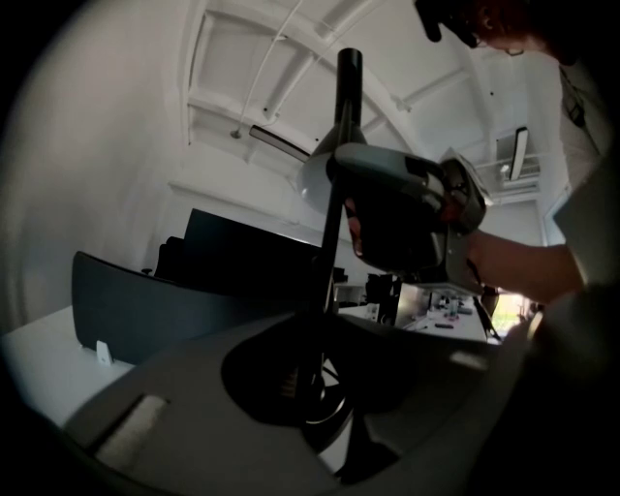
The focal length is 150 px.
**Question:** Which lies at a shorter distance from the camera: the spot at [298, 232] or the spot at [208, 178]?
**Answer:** spot at [208, 178]

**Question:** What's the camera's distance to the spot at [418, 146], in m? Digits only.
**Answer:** 2.10

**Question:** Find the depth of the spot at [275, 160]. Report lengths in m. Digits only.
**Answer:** 3.16

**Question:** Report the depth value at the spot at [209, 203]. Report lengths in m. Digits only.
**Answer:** 2.66

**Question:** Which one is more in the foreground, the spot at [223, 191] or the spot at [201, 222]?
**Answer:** spot at [201, 222]

